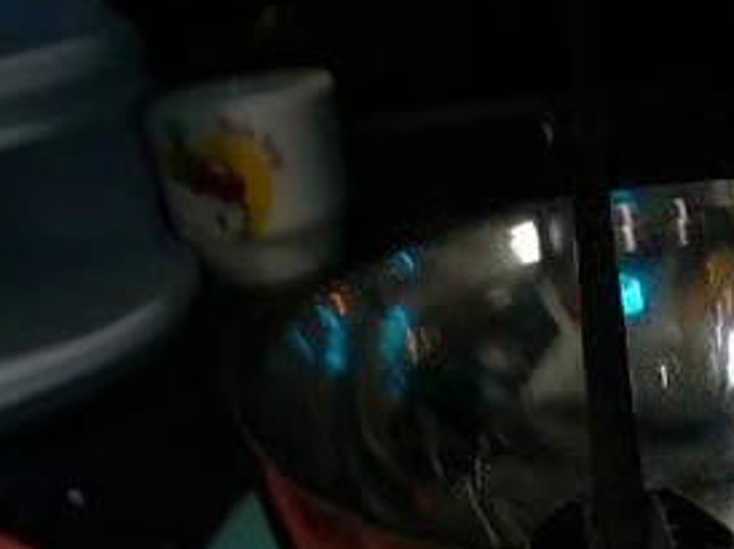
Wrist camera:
[INFO] depth reading for point (681, 531): 9.4 centimetres
[INFO] direct distance point (186, 303)–point (279, 330): 25.7 centimetres
[INFO] depth gap point (346, 536) vs point (671, 526): 6.3 centimetres
